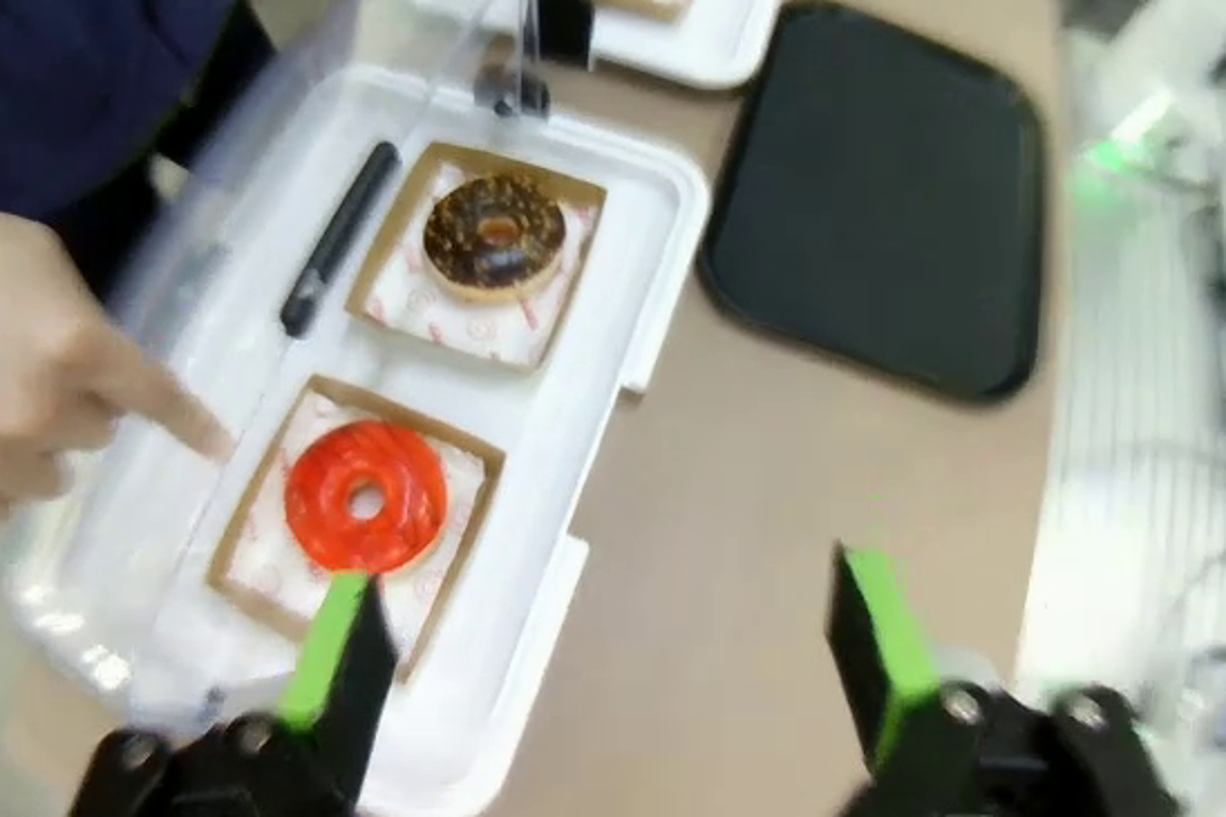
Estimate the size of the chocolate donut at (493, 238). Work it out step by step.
Physical size ~ 9.1 cm
Edge pixels: (423, 237), (564, 237)
Size in the image = 564 - 423 = 141 px
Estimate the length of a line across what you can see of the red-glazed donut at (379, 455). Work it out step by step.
Physical size ~ 9.2 cm
Edge pixels: (285, 498), (446, 498)
Size in the image = 446 - 285 = 161 px
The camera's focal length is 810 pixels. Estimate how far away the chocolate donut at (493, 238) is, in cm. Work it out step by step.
Distance from the camera = focal length * physical size / size in the image = 810 * 9.1 / 141 = 52.3 cm
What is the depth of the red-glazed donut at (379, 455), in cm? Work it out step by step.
Distance from the camera = focal length * physical size / size in the image = 810 * 9.2 / 161 = 46.3 cm
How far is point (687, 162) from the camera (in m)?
0.585
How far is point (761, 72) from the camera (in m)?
0.623
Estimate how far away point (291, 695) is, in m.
0.102
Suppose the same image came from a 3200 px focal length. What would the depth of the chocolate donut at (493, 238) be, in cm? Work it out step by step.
Distance from the camera = focal length * physical size / size in the image = 3200 * 9.1 / 141 = 206.5 cm
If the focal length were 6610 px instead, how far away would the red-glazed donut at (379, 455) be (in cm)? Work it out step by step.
Distance from the camera = focal length * physical size / size in the image = 6610 * 9.2 / 161 = 377.7 cm
